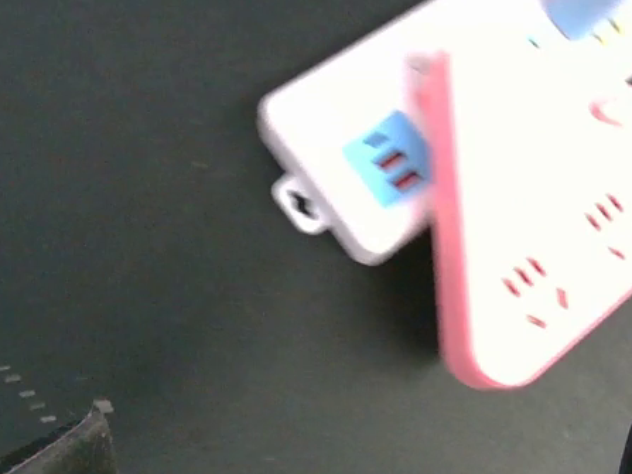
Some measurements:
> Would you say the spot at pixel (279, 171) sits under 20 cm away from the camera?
no
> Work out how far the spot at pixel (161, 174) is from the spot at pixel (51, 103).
~5.7 cm
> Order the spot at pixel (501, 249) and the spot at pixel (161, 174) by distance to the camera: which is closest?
the spot at pixel (501, 249)
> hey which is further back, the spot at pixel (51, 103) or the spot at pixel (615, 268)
the spot at pixel (51, 103)
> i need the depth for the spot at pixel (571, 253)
~19.1 cm
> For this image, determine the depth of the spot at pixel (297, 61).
~26.8 cm
